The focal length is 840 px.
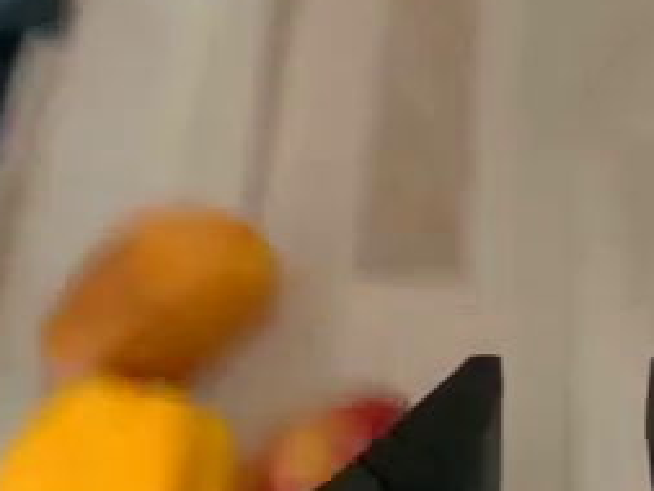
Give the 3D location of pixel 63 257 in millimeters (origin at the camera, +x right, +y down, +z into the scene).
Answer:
(-111, 5, 393)

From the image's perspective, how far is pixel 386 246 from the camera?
1.120 ft

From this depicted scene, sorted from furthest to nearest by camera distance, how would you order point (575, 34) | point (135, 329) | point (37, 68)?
point (37, 68)
point (575, 34)
point (135, 329)

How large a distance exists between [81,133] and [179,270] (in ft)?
0.45

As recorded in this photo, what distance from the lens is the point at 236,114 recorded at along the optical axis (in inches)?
15.49

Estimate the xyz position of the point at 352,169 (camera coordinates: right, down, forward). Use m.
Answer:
(0.012, -0.032, 0.361)

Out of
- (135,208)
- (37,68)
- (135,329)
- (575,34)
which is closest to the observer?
(135,329)

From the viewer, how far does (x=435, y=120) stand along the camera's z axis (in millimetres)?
358

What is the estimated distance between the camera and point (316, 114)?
379mm

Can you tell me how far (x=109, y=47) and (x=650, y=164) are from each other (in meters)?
0.27

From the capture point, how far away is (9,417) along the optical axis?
369mm

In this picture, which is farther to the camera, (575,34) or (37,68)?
(37,68)

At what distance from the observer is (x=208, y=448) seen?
293 millimetres

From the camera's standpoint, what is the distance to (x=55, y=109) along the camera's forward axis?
16.93 inches

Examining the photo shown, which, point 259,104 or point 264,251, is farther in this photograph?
point 259,104

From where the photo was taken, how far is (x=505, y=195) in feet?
1.09

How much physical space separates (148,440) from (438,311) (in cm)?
11.2

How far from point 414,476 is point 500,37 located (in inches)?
12.57

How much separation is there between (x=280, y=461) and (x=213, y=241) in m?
0.09

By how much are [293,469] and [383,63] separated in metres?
0.19

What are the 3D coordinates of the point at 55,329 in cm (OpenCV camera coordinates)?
(-9.3, 3.0, 31.9)

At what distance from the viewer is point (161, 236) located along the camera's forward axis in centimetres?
31.7

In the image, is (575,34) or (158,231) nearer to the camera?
(158,231)
